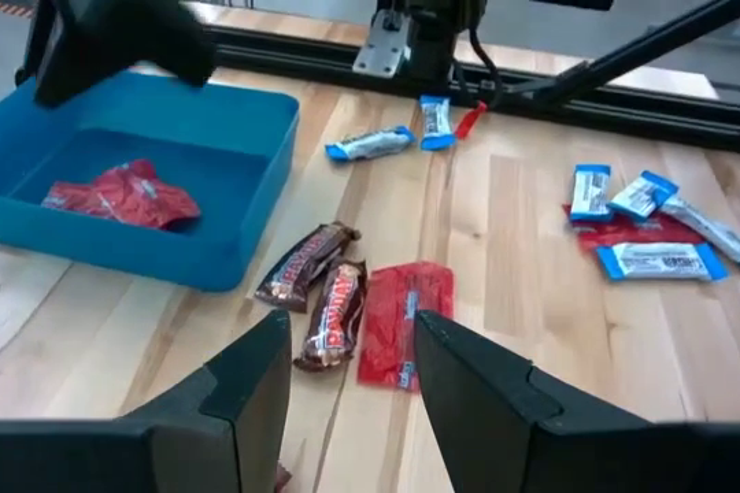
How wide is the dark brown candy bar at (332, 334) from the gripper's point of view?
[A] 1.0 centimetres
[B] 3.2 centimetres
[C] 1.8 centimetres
B

